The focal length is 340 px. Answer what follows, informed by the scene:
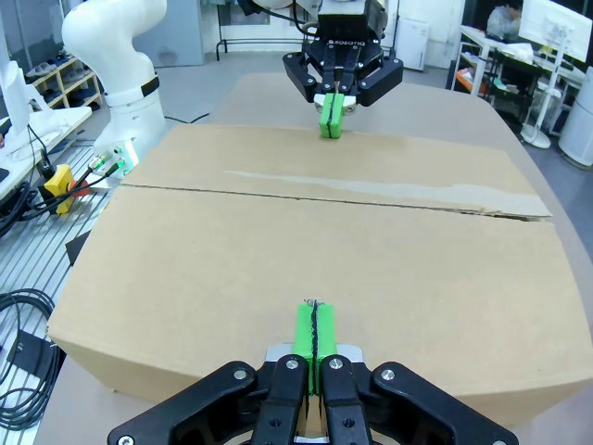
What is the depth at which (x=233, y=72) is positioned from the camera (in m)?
3.12

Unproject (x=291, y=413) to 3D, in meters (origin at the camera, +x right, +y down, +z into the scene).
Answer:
(-0.002, 0.048, 0.079)

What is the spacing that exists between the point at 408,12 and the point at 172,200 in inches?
161.39

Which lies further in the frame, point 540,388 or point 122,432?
point 540,388

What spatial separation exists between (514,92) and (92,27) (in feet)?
9.21

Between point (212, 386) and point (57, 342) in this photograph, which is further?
point (57, 342)

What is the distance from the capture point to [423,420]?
0.252ft

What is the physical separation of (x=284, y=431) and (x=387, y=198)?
18.9 cm

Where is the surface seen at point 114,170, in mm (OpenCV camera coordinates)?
(-380, -125, 621)

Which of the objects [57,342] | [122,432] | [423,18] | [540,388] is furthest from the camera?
[423,18]

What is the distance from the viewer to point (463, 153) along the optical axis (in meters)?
0.29

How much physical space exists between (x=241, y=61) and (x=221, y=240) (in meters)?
3.77

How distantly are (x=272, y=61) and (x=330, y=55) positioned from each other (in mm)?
3514

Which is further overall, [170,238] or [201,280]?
[170,238]

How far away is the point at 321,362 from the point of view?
107mm

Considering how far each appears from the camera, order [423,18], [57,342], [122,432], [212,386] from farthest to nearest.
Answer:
[423,18]
[57,342]
[212,386]
[122,432]

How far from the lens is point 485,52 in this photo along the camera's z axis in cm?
214.9

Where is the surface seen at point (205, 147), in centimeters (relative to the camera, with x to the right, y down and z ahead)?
(-8.2, -7.4, 28.8)

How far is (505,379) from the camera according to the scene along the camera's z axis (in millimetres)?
134

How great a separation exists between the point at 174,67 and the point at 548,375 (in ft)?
13.39

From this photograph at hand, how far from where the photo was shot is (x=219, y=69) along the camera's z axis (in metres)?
3.19

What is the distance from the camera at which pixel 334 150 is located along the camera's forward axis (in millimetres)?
282

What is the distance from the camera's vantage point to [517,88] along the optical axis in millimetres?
2169
